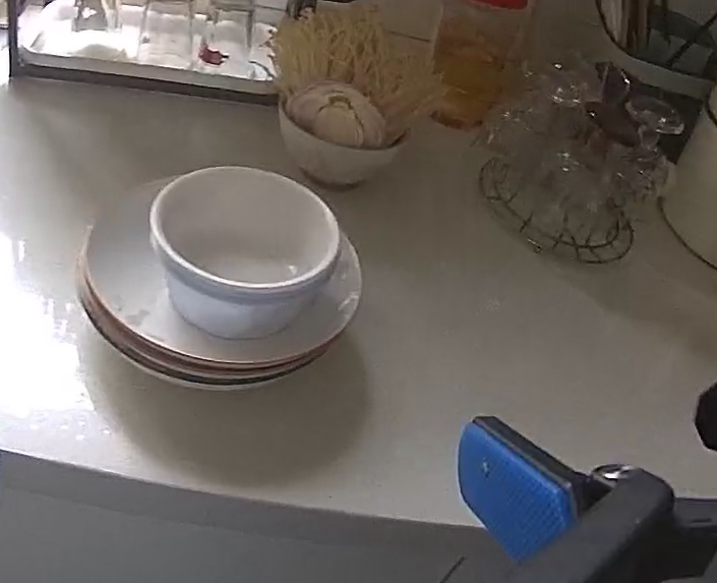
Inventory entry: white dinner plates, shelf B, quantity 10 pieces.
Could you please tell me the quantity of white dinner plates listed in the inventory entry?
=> The entry lists 10 pieces.
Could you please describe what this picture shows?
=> A pale countertop holds a stack of plates with a white bowl on top, with a small bowl of stringy plant-like material, a wire rack of clear glassware and other kitchen items behind it, and a blue-padded gripper at the lower right.
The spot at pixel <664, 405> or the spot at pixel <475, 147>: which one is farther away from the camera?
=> spot at pixel <475, 147>
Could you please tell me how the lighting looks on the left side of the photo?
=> Bright light reflects strongly off the left side of the counter, leaving an overexposed patch.
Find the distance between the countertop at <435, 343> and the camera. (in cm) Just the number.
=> 58
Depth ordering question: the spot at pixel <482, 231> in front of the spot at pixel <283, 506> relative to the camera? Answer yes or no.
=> No
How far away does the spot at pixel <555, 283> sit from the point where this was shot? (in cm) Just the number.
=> 67
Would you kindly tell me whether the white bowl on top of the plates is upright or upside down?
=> It is upright, with its open side facing up.
